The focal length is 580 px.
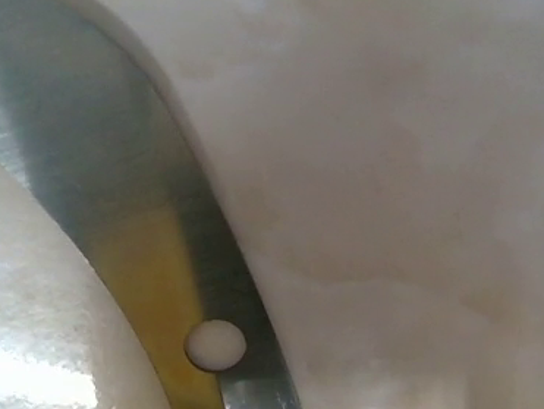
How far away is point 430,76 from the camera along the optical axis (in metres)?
0.076

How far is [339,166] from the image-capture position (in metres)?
0.079

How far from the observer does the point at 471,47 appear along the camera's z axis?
0.074 m

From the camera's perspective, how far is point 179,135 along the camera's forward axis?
0.079 m

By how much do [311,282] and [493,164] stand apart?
31 mm

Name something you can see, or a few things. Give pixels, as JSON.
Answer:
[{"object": "keyring", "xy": [188, 279]}]

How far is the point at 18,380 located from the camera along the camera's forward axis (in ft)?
0.294

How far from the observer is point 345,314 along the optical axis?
0.086 metres

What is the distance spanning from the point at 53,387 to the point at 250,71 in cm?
5.6

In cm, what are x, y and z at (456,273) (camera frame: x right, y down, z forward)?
(2.8, 1.0, 8.4)

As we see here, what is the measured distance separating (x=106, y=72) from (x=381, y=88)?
0.035 metres

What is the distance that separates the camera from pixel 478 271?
0.083 metres

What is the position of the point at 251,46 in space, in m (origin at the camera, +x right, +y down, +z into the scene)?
(-0.002, -0.020, 0.075)

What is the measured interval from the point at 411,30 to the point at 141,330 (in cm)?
5.7

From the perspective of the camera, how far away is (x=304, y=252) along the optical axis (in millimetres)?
83
